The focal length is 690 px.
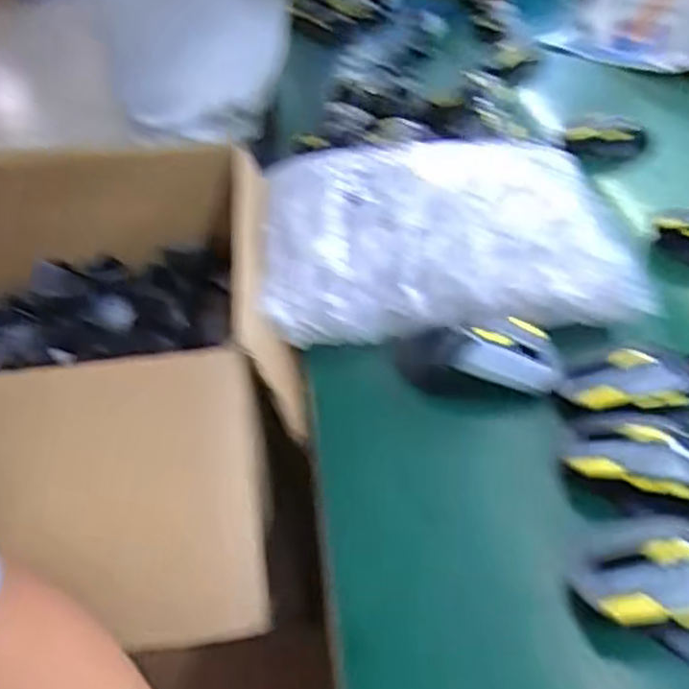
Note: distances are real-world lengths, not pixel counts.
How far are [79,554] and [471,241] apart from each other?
390 mm

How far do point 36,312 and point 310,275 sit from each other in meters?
0.355

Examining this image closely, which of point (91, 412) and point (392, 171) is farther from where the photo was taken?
point (392, 171)

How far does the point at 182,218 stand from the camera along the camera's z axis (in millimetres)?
759

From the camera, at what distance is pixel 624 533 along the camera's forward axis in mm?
465

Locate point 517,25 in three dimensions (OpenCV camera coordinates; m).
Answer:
(0.319, -0.587, 1.270)

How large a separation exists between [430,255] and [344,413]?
146 millimetres

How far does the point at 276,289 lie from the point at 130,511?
204mm

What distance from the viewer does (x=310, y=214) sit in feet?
1.945

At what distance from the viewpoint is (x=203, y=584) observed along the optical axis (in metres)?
0.540

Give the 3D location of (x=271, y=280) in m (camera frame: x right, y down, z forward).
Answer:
(-0.060, -0.052, 0.563)

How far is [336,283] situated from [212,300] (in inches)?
8.70

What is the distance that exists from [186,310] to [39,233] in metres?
0.207

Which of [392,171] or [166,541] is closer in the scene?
[166,541]

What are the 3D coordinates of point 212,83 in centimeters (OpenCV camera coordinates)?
(-29.7, -58.7, 155.6)

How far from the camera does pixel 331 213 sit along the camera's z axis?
1.967 ft

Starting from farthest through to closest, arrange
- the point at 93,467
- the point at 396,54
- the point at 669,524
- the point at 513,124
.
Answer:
the point at 396,54 → the point at 513,124 → the point at 93,467 → the point at 669,524

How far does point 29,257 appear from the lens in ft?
2.628

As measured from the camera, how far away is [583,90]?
1.098 metres

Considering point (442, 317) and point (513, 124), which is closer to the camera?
point (442, 317)

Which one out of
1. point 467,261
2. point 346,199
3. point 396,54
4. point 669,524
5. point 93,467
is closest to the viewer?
point 669,524

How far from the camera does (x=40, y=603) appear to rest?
351 millimetres

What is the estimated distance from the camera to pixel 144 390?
18.42 inches
